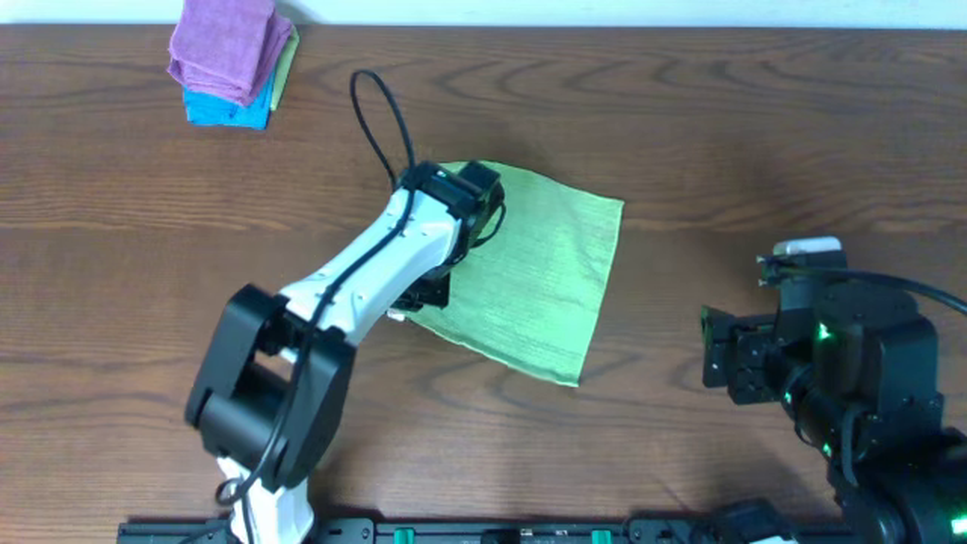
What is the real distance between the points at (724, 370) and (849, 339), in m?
0.165
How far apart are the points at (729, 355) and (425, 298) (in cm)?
34.3
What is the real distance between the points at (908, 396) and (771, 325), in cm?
13.4
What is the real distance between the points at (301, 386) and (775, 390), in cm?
34.9
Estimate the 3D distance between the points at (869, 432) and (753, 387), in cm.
13.6
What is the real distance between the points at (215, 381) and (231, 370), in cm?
1.7
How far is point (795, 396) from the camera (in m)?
0.496
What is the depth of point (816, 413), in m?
0.467
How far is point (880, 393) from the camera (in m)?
0.402
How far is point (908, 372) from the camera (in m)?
0.400
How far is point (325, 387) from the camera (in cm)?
45.3
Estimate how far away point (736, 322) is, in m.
0.546
